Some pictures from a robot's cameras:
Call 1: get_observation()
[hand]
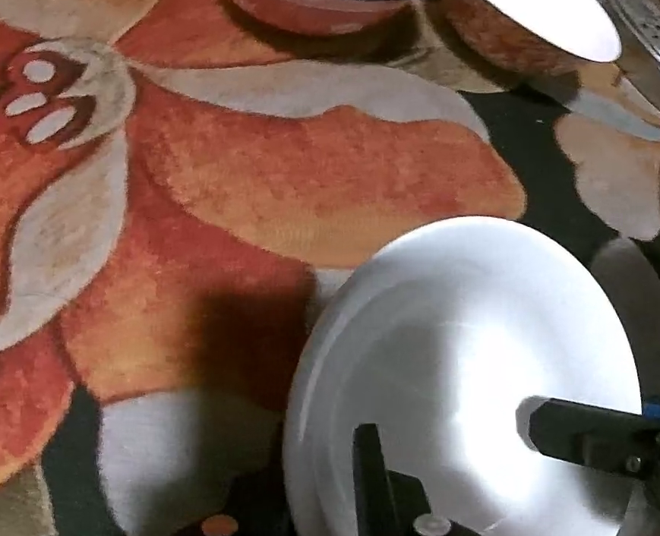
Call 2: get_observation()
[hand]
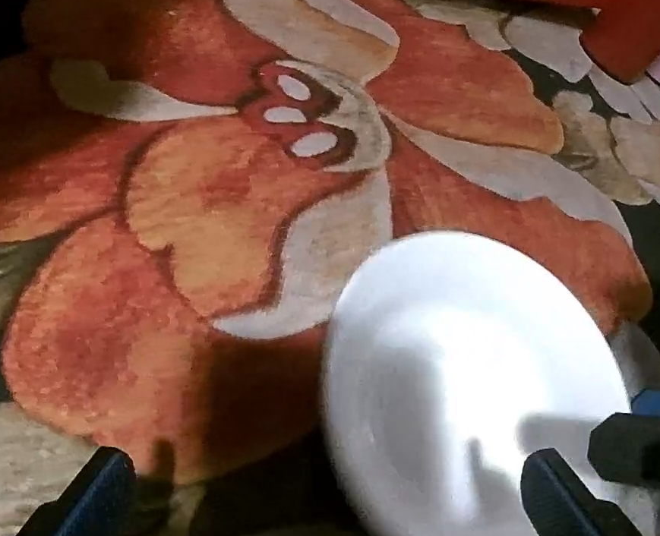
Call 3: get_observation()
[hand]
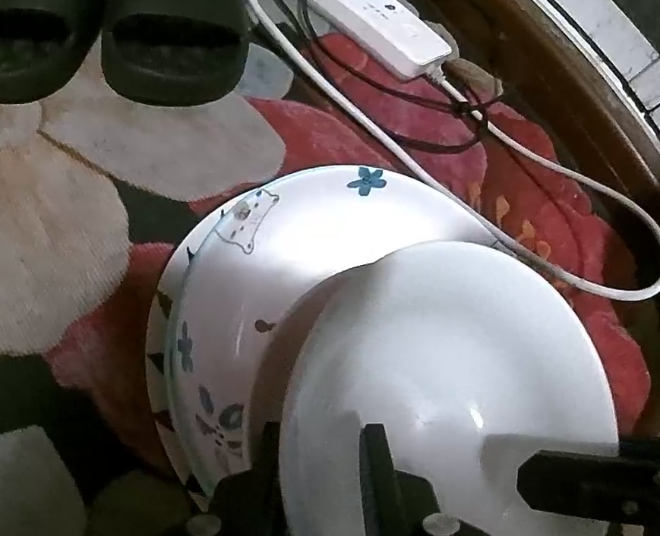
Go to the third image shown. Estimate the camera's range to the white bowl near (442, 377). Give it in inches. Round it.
6 inches.
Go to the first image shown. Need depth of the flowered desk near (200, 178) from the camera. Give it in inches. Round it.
7 inches.
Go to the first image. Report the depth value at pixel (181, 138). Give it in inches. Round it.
7 inches.
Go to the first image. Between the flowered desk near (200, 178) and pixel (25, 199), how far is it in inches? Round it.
3 inches.
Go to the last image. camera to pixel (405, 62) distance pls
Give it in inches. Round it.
15 inches.
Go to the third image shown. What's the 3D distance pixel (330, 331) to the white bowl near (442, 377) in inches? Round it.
2 inches.
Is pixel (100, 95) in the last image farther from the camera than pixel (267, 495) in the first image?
Yes.
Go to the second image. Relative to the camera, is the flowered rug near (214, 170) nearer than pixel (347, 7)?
Yes.
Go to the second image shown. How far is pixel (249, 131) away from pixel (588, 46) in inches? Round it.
13 inches.
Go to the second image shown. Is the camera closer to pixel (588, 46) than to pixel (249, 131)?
No.
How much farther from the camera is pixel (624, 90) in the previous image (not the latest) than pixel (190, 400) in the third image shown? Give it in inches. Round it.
7 inches.
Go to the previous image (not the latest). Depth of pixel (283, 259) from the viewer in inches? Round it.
7 inches.
